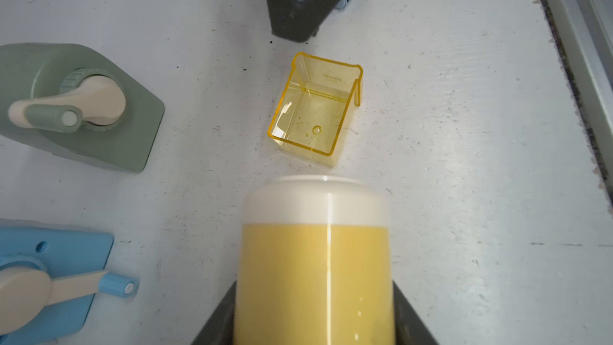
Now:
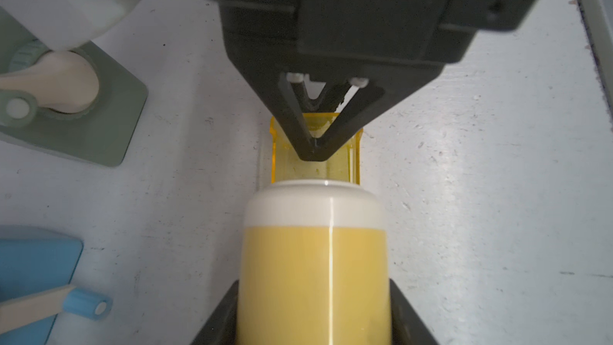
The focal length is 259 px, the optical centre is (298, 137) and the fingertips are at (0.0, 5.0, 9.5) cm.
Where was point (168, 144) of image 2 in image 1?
[182, 150]
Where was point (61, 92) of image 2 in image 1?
[98, 108]
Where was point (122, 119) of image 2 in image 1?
[144, 130]
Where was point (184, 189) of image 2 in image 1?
[197, 187]
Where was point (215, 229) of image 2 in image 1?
[224, 220]
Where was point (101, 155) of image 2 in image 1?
[128, 161]
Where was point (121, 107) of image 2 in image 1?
[143, 120]
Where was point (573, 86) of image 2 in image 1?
[539, 76]
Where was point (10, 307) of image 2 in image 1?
[60, 282]
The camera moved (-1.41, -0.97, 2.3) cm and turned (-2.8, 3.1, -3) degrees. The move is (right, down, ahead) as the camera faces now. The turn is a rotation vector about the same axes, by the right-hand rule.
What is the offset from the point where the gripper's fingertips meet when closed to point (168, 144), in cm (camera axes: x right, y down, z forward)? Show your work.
In image 1: (182, 150)
Lens distortion: small
Corrected for the turn = (182, 150) rotated by (2.8, -3.1, 3) degrees = (165, 131)
Parallax in y = 131 − 144 = -13 px
Pixels from centre = 131 − 137 = -6 px
Depth = (focal length × move down − pixels from centre × move ahead) ÷ parallax = (259 × (-0.97) − (-6) × 2.3) ÷ (-13) = (-251.23 − (-13.8)) ÷ (-13) = -237.43 ÷ (-13) = 18.3 cm
Right of the camera = (x − centre x) × depth ÷ focal length = (168 − 298) × 18.3 ÷ 259 = -9.2 cm
Down from the camera = (y − centre y) × depth ÷ focal length = (144 − 137) × 18.3 ÷ 259 = 0.5 cm
Offset = (right, down, depth) − fingertips = (-9.2, 0.5, 18.3) − (0.0, 5.0, 9.5) = (-9.2, -4.5, 8.8) cm
Is that point where the fingertips would close? no
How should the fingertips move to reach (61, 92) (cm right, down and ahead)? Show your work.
In image 1: (98, 108)
Lens distortion: small
Corrected for the turn = (98, 108) rotated by (2.8, -3.1, 3) degrees = (75, 82)
Parallax in x = 75 − 61 = 14 px
Pixels from centre = 75 − 298 = -223 px
Depth = (focal length × move right − pixels from centre × move ahead) ÷ parallax = (259 × (-1.41) − (-223) × 2.3) ÷ 14 = (-365.19 − (-512.9)) ÷ 14 = 147.71 ÷ 14 = 10.6 cm
Right of the camera ≈ -9.8 cm
Down from the camera ≈ -1.7 cm
Offset = (right, down, depth) − fingertips = (-9.8, -1.7, 10.6) − (0.0, 5.0, 9.5) = (-9.8, -6.7, 1.1) cm
Is that point where the fingertips would close? no
